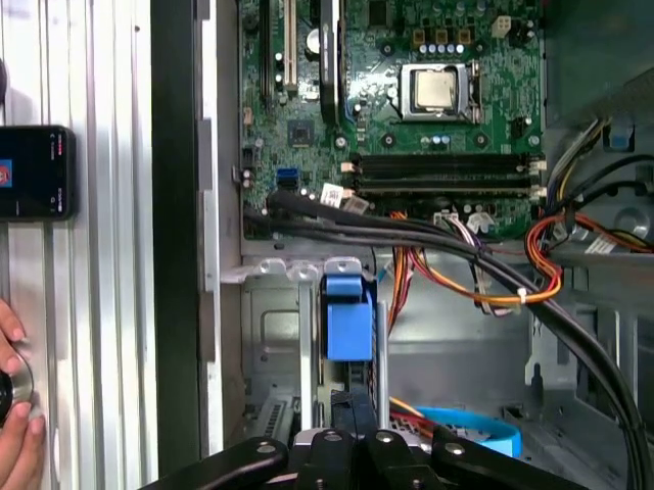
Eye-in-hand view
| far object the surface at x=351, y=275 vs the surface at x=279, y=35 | The surface at x=279, y=35 |
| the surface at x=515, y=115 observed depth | 12.8 in |
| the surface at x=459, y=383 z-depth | 13.6 in |
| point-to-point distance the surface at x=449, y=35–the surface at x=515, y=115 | 3.3 in |
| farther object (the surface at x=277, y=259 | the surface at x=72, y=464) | The surface at x=72, y=464 |
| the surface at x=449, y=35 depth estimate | 12.8 in |
